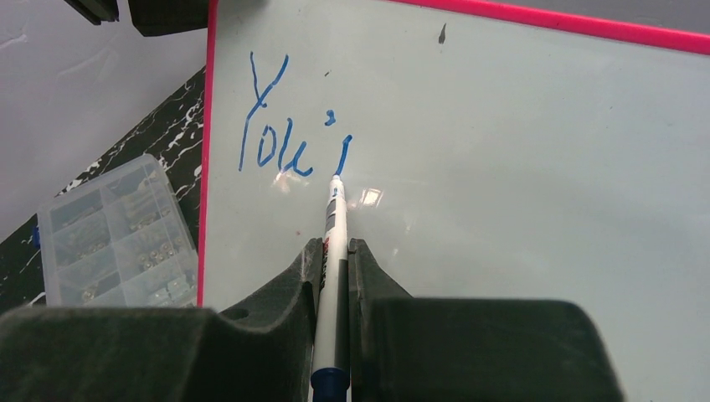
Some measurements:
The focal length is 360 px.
**Question:** Which is at a greater distance from the camera, the marker at column 335, row 221 or pixel column 143, row 23?
**Answer:** Pixel column 143, row 23.

**Question:** Which is at a greater distance from the camera, pixel column 177, row 220 or pixel column 656, row 213?
**Answer:** Pixel column 177, row 220.

**Question:** Which is at a greater distance from the camera, the whiteboard at column 519, row 167 or pixel column 253, row 159?
**Answer:** Pixel column 253, row 159.

**Question:** Which is at a greater distance from the camera, pixel column 69, row 267 or pixel column 665, row 186?
**Answer:** Pixel column 69, row 267.

